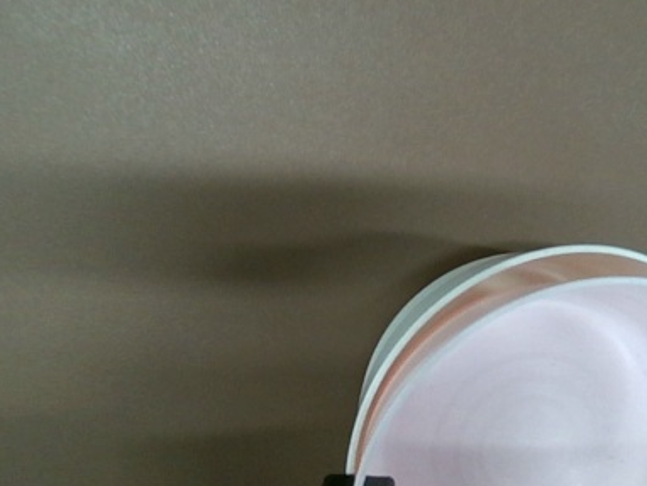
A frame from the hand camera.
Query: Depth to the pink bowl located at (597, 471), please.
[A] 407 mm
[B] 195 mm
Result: [B]
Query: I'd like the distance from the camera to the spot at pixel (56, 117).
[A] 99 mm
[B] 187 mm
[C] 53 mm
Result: [B]
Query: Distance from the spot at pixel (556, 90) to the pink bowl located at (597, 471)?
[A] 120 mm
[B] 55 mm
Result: [A]
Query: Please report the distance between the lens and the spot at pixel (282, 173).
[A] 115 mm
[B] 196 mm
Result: [B]
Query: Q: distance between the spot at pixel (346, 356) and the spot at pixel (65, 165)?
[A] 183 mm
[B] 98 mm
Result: [B]
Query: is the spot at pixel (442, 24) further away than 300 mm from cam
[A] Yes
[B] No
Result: [B]
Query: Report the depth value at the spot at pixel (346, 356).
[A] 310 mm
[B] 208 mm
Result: [B]
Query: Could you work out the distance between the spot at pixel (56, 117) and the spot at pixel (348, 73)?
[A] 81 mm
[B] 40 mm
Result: [A]
